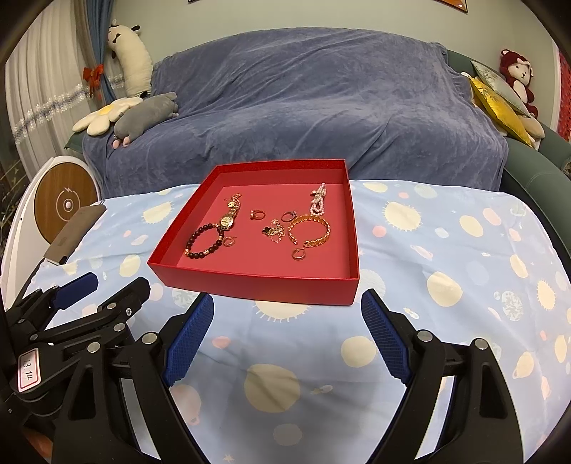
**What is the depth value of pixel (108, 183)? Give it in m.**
0.909

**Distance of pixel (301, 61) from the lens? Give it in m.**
0.904

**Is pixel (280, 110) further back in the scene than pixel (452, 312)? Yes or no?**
yes

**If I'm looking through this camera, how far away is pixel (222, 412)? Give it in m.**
0.145

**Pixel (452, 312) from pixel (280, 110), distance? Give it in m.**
0.889

